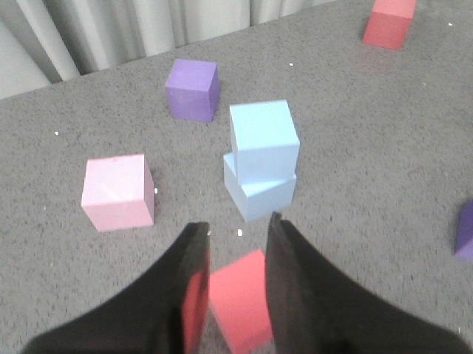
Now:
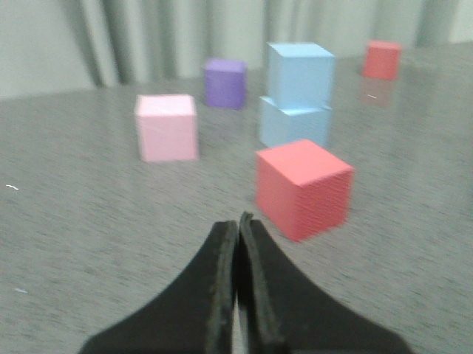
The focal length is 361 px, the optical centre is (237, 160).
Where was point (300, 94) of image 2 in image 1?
[260, 173]
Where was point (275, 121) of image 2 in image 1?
[236, 188]
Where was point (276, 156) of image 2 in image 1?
[221, 293]
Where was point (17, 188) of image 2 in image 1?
out of view
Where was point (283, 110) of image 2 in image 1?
[242, 187]
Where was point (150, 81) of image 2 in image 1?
[113, 65]
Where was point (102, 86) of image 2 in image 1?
[57, 81]
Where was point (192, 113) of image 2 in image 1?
[141, 196]
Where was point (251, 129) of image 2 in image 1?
[218, 163]
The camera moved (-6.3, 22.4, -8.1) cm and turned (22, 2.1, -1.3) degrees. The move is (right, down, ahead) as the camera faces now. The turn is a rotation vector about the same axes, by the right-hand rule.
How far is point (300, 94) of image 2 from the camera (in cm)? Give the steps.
Same point in image 1: (260, 173)
Lens distortion: small
Without the rotation = (260, 173) rotated by (-22, -2.1, 1.3) degrees = (246, 321)
Disparity in y = 321 - 94 = 227 px
Pixels from centre = 321 - 160 = 161 px
Depth = (focal length × move down - pixels from centre × move ahead) / disparity = (361 × 22.4 - 161 × (-8.1)) / 227 = (8086.4 - (-1304.1)) / 227 = 9390.5 / 227 = 41.4 cm
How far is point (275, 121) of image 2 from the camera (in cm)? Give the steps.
Same point in image 1: (236, 188)
Lens distortion: small
Without the rotation = (236, 188) rotated by (-22, -2.1, 1.3) degrees = (219, 339)
Disparity in y = 339 - 121 = 218 px
Pixels from centre = 339 - 160 = 179 px
Depth = (focal length × move down - pixels from centre × move ahead) / disparity = (361 × 22.4 - 179 × (-8.1)) / 218 = (8086.4 - (-1449.9)) / 218 = 9536.3 / 218 = 43.7 cm
